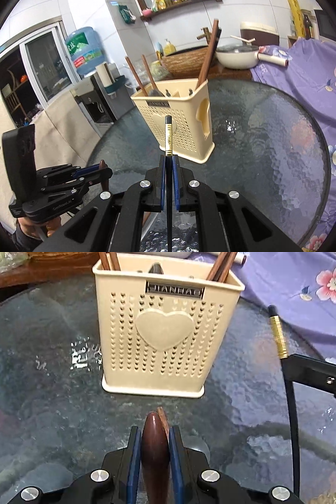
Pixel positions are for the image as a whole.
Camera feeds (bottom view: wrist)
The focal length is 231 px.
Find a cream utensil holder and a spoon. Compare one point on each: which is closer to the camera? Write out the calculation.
Cream utensil holder: at (168, 325), depth ≈ 22.3 cm
Spoon: at (154, 481), depth ≈ 11.7 cm
Depths: 11.7 < 22.3
Closer: spoon
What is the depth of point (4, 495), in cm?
17.0
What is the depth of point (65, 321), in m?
0.41
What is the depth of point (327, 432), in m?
0.27
